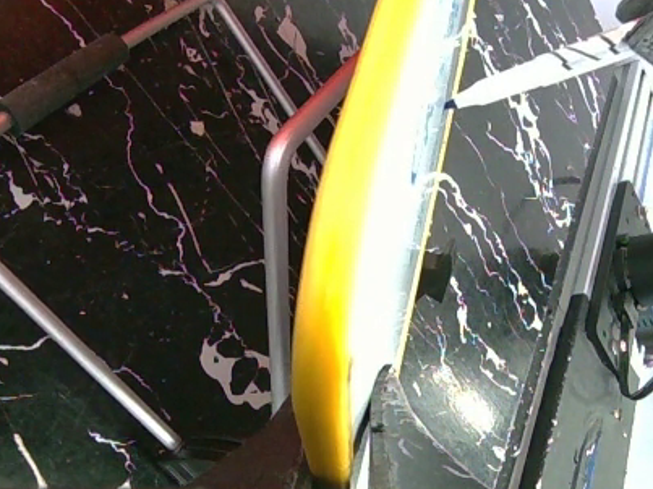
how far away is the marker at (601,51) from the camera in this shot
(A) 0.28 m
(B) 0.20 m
B
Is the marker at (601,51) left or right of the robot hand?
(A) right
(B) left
A
